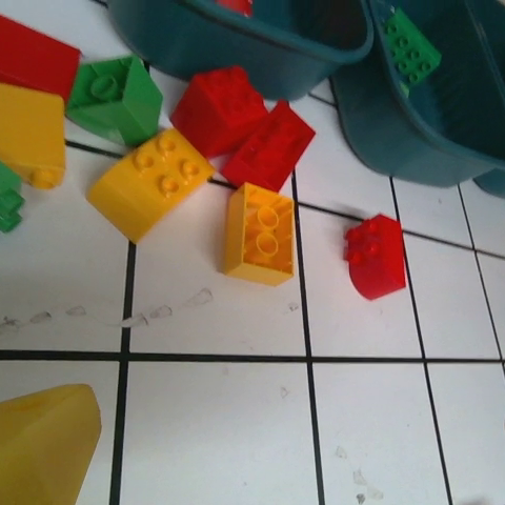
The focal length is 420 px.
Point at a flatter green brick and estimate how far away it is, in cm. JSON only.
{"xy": [115, 99], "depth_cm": 20.0}
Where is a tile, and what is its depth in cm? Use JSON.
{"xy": [218, 431], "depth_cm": 19.2}
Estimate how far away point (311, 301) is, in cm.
25.0
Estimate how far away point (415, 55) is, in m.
0.395
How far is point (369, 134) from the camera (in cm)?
30.0
